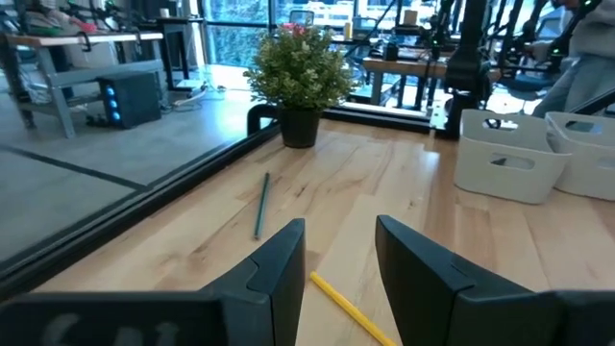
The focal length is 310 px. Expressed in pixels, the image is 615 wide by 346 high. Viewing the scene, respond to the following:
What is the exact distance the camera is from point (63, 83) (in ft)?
9.750

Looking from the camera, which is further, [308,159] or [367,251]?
[308,159]

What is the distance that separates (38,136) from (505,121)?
13.207ft

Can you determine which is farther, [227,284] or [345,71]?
[345,71]

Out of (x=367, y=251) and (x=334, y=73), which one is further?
(x=334, y=73)

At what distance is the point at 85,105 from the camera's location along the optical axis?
3.738 metres

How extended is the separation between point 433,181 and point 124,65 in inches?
160.25

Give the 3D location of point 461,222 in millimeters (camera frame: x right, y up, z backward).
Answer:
(195, -60, -400)

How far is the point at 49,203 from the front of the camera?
2076 mm

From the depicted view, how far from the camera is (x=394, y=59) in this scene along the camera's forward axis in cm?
188.6

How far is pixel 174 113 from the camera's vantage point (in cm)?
392.5

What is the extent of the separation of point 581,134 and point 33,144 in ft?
12.945

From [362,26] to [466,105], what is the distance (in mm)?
3360

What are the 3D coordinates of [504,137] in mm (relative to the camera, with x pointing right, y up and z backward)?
(363, 72, -578)

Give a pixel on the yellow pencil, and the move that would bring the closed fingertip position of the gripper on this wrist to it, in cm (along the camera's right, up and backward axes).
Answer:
[351,308], offset (2.6, -9.8, -16.6)

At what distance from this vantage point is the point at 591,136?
57.1 centimetres

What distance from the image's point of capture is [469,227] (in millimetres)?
392

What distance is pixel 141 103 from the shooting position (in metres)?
3.495
